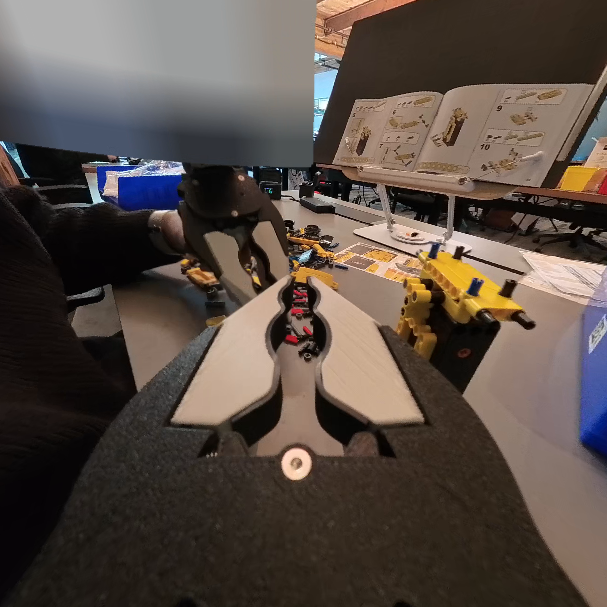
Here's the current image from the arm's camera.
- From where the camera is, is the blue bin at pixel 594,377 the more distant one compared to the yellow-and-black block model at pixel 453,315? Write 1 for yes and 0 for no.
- 1
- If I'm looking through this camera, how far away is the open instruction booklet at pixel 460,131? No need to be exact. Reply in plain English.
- The camera sees the open instruction booklet at pixel 460,131 at a depth of 40 cm.
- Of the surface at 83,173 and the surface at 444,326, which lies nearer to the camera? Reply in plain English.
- When the surface at 83,173 and the surface at 444,326 are compared by distance to the camera, the closer is the surface at 444,326.
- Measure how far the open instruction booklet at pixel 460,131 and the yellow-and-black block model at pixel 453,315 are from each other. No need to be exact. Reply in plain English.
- The straight-line distance between the open instruction booklet at pixel 460,131 and the yellow-and-black block model at pixel 453,315 is 42 cm.
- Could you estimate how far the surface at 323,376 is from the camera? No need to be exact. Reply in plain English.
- The distance between the lens and the surface at 323,376 is 8 cm.
